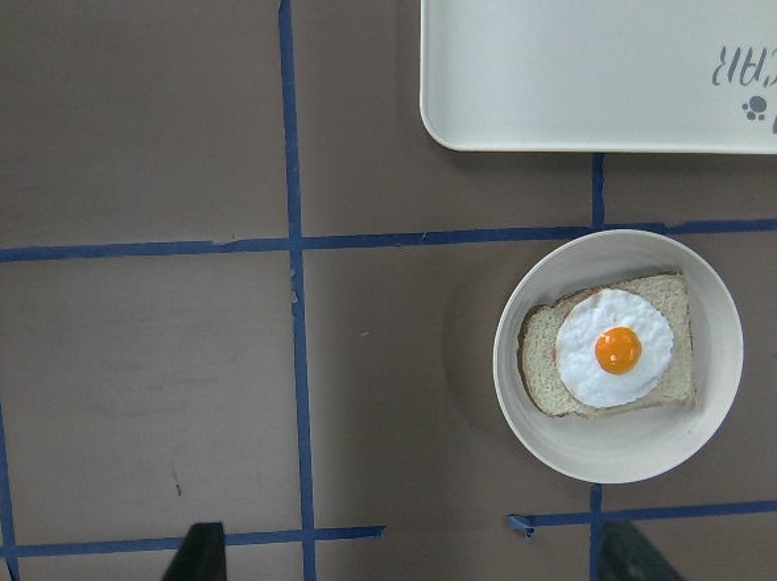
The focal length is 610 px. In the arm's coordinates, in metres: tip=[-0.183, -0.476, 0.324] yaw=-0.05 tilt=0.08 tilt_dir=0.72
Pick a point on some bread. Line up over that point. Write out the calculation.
Bread: pixel (664, 290)
Spot straight below the gripper: (355, 365)
Offset right in the image ~ 0.240 m
Offset up in the image ~ 0.057 m
Image right, in the arm's axes = (cos(yaw), sin(yaw)) = (cos(-0.05), sin(-0.05)) = (0.999, -0.050)
Image up, in the arm's axes = (-sin(yaw), cos(yaw)) = (0.050, 0.999)
Move = offset right * image right + offset up * image up = 0.240 * (0.999, -0.050) + 0.057 * (0.050, 0.999) = (0.243, 0.045) m
Goal = tip + move = (-0.183, -0.476) + (0.243, 0.045) = (0.060, -0.431) m
Length of the move = sqrt(0.243**2 + 0.045**2) = 0.247 m
Lined up already (within 0.02 m)? 0.247 >= 0.02, so no
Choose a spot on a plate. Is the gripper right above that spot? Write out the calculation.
Plate: pixel (637, 444)
Spot straight below the gripper: (355, 365)
Offset right in the image ~ 0.229 m
Offset up in the image ~ -0.069 m
Image right, in the arm's axes = (cos(yaw), sin(yaw)) = (cos(-0.05), sin(-0.05)) = (0.999, -0.050)
Image up, in the arm's axes = (-sin(yaw), cos(yaw)) = (0.050, 0.999)
Move = offset right * image right + offset up * image up = 0.229 * (0.999, -0.050) + (-0.069) * (0.050, 0.999) = (0.225, -0.080) m
Goal = tip + move = (-0.183, -0.476) + (0.225, -0.080) = (0.042, -0.556) m
Length of the move = sqrt(0.225**2 + (-0.080)**2) = 0.239 m
Lined up (within 0.02 m)? 0.239 >= 0.02, so no
